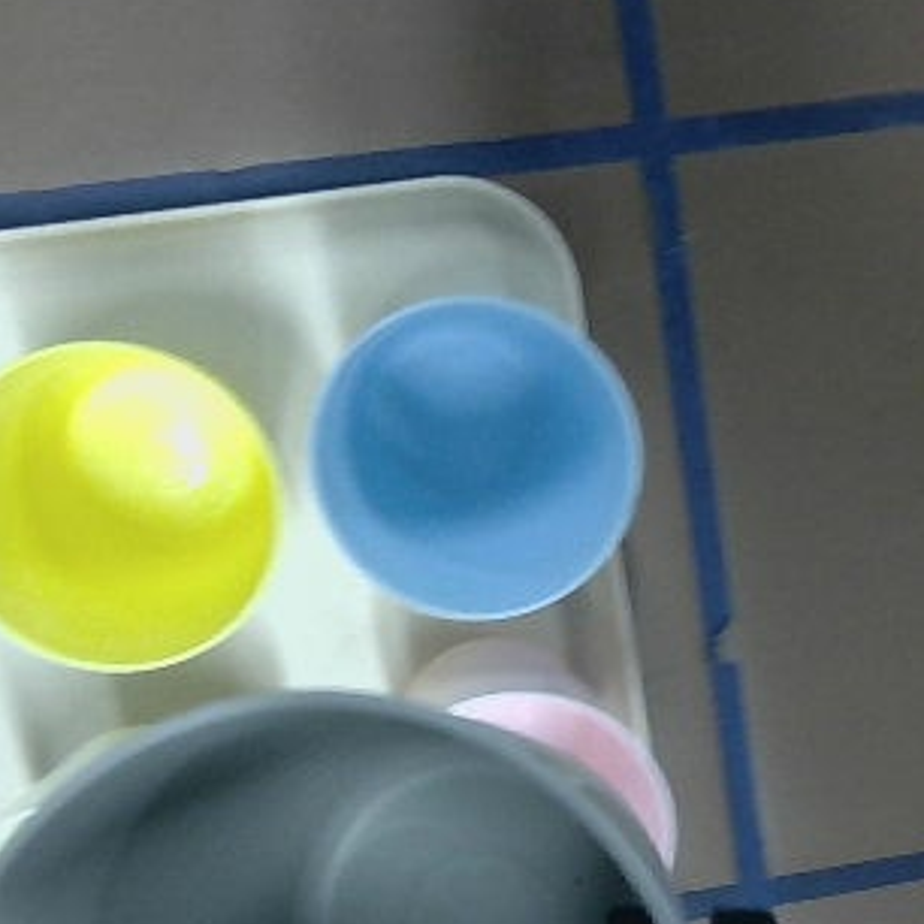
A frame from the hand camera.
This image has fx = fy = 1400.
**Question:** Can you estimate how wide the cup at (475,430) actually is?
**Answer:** 3.2 inches

